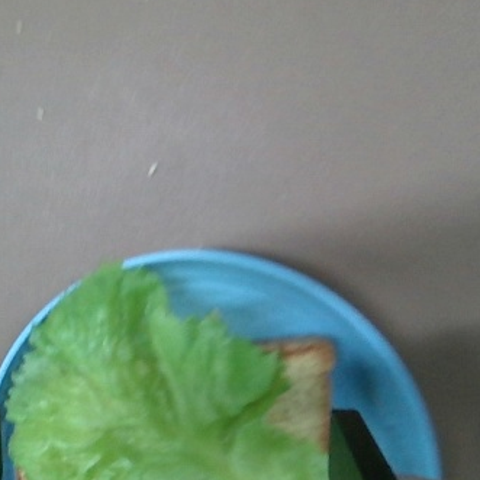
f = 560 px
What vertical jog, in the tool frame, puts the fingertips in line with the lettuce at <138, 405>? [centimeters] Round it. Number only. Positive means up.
-2
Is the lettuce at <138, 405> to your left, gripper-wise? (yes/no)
yes
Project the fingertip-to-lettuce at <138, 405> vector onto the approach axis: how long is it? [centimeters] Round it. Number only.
6
